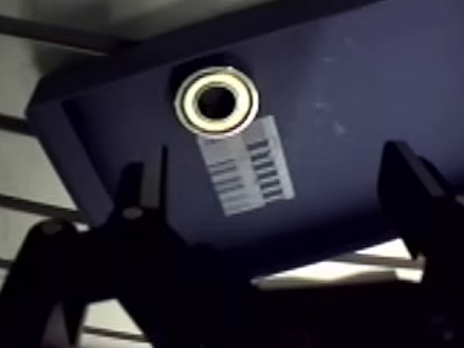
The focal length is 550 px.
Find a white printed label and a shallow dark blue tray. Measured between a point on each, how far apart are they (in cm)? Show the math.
White printed label: at (243, 157), depth ~ 25.5 cm
Shallow dark blue tray: at (379, 58), depth ~ 23.2 cm
Difference across the image ~ 7.4 cm
Depth difference = 25.5 - 23.2 = 2.3 cm
Total distance = sqrt(difference across the image**2 + depth difference**2) = sqrt(7.4**2 + 2.3**2) = 7.7 cm
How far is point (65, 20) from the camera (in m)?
0.23
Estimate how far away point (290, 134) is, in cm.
25.0
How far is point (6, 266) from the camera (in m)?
0.30
